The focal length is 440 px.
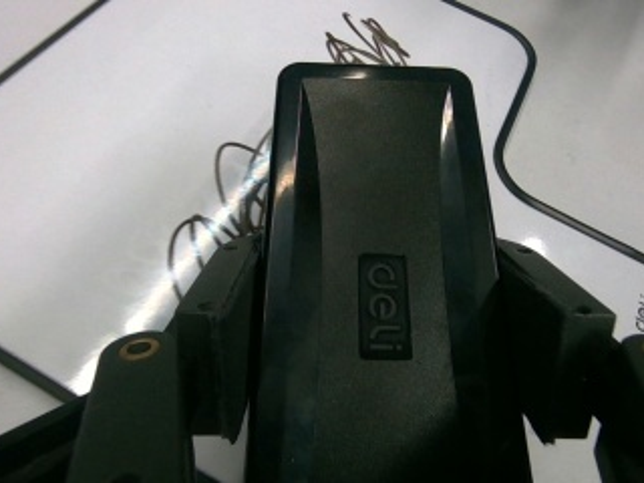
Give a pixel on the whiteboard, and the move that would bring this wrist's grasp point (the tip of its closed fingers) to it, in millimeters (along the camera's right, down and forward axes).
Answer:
(612, 151), offset (104, -43, 57)

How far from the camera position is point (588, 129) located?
17.4cm

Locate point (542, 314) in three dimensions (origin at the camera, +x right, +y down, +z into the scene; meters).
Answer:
(0.035, 0.012, 0.068)

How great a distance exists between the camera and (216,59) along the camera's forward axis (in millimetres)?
165

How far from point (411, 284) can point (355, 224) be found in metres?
0.02

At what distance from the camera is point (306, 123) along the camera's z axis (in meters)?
0.09

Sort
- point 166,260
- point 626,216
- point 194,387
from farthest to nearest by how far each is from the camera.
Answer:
point 626,216
point 166,260
point 194,387

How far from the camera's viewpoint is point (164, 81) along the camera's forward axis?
0.520 feet

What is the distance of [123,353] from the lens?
64 millimetres

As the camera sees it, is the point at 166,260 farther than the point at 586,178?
No

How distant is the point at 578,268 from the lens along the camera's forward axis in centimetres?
14.1

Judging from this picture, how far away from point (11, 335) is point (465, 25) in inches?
7.92

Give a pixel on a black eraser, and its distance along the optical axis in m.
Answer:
(375,272), 0.080 m

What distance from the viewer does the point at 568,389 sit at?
0.07 m

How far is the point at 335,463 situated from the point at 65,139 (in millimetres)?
134

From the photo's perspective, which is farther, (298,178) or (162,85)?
(162,85)

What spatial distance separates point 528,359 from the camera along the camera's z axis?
0.07 metres

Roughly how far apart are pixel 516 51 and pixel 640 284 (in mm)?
108

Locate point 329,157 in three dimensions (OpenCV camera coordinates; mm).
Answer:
(1, -17, 90)
